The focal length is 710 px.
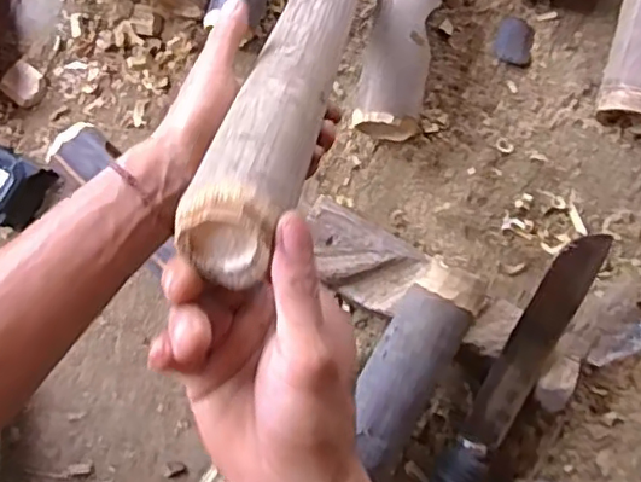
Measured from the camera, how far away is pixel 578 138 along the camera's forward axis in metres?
0.725

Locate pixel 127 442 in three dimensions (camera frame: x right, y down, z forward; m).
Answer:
(-0.180, 0.180, 0.685)

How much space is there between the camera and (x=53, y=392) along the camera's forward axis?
682 millimetres

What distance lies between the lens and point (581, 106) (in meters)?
0.733

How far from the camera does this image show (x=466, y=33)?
74.9 centimetres

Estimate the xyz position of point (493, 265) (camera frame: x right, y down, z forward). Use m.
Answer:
(0.167, 0.018, 0.725)

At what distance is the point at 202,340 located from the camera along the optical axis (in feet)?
1.004

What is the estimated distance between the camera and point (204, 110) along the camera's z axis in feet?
1.350

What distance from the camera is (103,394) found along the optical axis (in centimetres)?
68.7

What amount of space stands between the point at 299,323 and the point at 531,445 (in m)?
0.452

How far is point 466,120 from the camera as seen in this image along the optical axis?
2.416ft

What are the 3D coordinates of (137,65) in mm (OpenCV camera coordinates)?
(-192, -184, 712)

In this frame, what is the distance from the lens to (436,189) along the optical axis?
72.3 cm
